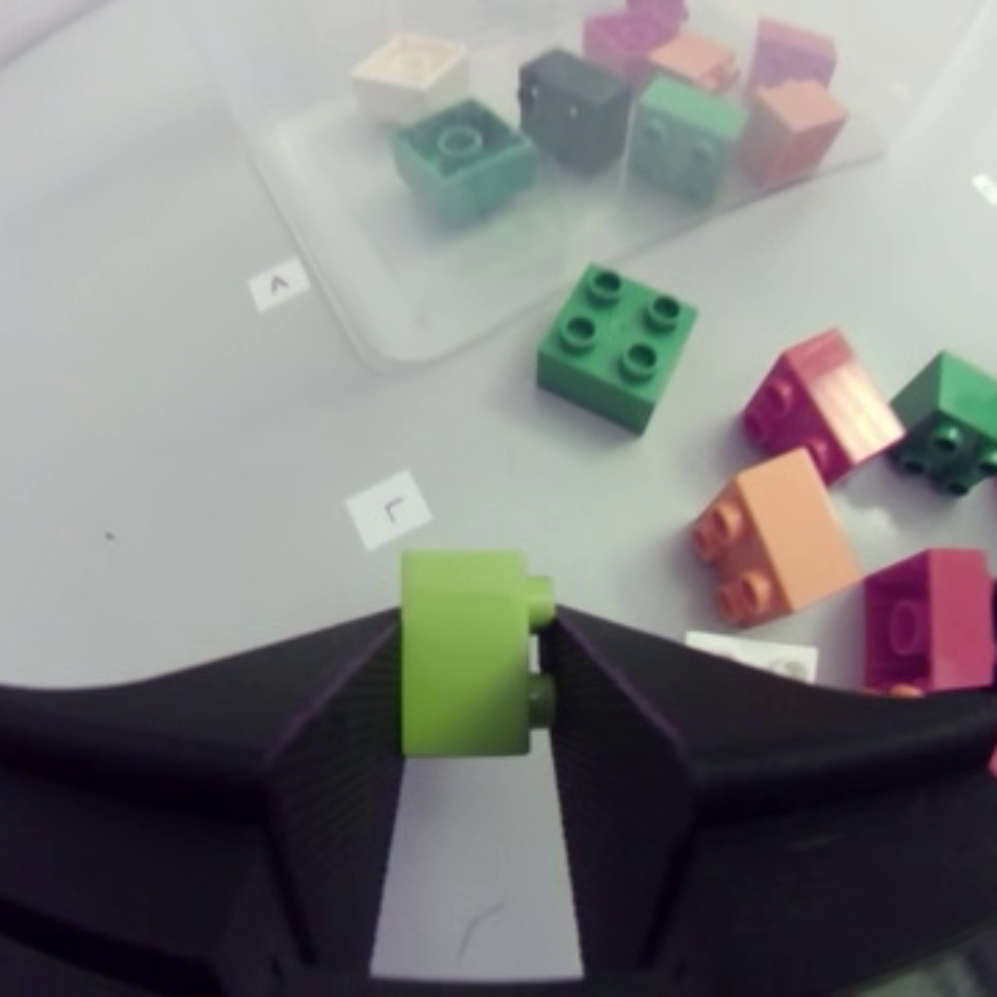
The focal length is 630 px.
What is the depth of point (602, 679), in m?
0.07
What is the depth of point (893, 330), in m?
0.17
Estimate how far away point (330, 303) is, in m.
0.18
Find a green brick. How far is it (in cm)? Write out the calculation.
Location: (610, 344)
Endpoints: (557, 319), (670, 372)
Size in the image = √((670 − 557)² + (372 − 319)²) = 125 px
Actual size ≈ 3.0 cm
Distance = focal length × actual size / size in the image = 630 × 3.0 / 125 = 15.1 cm
